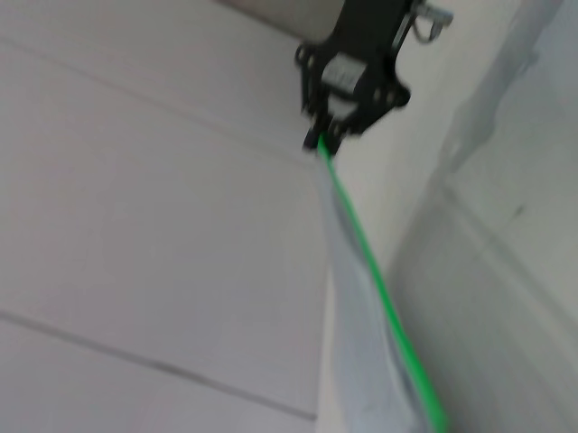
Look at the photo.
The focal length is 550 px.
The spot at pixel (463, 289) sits 36cm from the camera.
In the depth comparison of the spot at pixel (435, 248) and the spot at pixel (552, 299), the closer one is the spot at pixel (552, 299).
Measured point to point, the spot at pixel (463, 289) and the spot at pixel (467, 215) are 6cm apart.
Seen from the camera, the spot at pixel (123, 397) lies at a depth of 49cm.
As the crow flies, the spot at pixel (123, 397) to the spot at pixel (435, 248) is 30cm.
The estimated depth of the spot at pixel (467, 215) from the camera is 39cm.
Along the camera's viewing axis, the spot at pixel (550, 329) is 27cm out.
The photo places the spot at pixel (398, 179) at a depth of 56cm.
